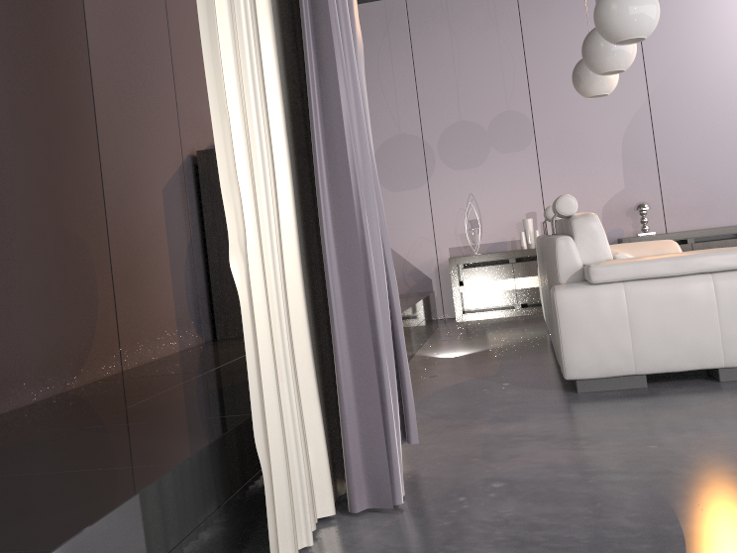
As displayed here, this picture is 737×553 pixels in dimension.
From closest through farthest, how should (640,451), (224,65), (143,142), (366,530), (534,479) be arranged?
(224,65), (366,530), (534,479), (640,451), (143,142)

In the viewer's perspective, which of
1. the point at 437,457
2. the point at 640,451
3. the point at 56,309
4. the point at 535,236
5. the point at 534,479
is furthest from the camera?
the point at 535,236

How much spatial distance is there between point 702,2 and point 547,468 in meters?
6.19

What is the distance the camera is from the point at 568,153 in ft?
25.7

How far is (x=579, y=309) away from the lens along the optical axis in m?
3.74

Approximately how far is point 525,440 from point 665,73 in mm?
5549

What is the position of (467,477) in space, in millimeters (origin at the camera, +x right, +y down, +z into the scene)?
(291, 592, 2663)

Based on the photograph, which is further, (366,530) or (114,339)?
(114,339)

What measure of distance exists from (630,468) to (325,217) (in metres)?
1.13

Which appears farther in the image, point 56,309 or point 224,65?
point 56,309

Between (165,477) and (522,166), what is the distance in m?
6.51

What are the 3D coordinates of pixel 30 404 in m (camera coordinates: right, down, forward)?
(-1.19, 0.45, 3.07)

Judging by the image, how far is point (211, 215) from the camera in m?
4.91

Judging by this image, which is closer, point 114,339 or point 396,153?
point 114,339

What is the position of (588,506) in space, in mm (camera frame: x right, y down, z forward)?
(550, 574, 2266)

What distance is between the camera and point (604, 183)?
7.79m

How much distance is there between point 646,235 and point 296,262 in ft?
19.5

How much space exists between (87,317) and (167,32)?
75.8 inches

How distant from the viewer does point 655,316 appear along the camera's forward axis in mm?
3685

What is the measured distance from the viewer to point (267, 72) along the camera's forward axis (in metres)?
2.33

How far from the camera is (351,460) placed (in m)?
2.37

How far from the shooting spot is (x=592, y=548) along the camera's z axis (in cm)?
198

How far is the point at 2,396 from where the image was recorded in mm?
2945
